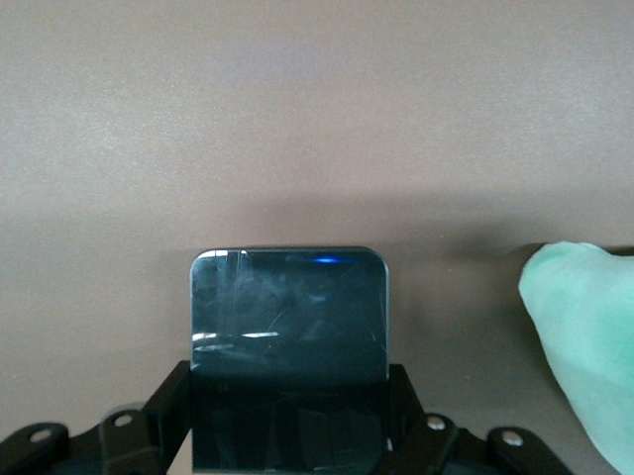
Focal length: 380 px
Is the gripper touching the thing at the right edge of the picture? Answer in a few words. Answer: No, it isn't touching it.
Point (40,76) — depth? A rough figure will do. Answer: around 16 centimetres
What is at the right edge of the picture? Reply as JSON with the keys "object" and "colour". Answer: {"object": "soft-looking rounded item, possibly cloth", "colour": "mint green"}
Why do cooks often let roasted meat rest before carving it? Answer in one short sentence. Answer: Resting helps the meat keep more of its juices when it is cut.
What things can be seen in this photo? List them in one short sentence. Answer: There is a dark glossy panel with rounded corners, black jointed gripper parts, and a soft-looking mint green object on a plain greyish surface.
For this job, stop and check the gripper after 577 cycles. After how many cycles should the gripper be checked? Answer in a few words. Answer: After 577 cycles
